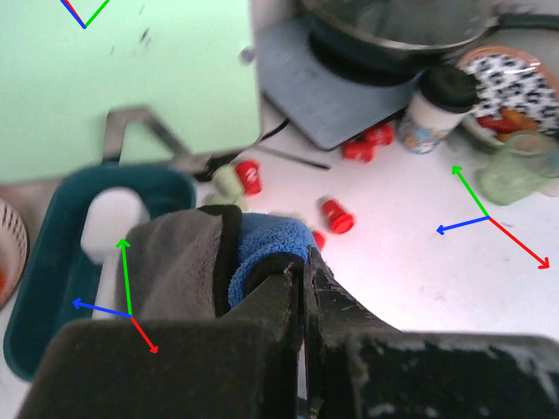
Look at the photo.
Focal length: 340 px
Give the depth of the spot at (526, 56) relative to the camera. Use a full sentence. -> The camera is separated from the spot at (526, 56) by 22.7 inches.
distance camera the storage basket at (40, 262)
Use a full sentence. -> In camera coordinates, the storage basket at (40, 262) has a depth of 14.0 inches.
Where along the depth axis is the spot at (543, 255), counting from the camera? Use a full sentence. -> Seen from the camera, the spot at (543, 255) lies at a depth of 18.9 inches.
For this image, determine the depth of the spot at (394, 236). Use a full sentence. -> The spot at (394, 236) appears at a camera distance of 18.7 inches.
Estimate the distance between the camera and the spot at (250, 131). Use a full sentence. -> Measured from the camera, the spot at (250, 131) is 18.0 inches away.
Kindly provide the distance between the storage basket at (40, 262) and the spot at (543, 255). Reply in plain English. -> Straight-line distance, the storage basket at (40, 262) to the spot at (543, 255): 25.2 inches.
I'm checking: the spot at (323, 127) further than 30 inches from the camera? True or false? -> false
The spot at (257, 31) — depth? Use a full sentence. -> From the viewpoint of this photo, the spot at (257, 31) is 23.7 inches away.
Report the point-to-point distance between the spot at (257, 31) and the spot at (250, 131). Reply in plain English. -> Straight-line distance, the spot at (257, 31) to the spot at (250, 131): 10.0 inches.
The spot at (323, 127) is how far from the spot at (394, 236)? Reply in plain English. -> Straight-line distance, the spot at (394, 236) to the spot at (323, 127): 7.4 inches.
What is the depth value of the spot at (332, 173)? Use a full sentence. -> The z-distance from the camera to the spot at (332, 173) is 20.5 inches.
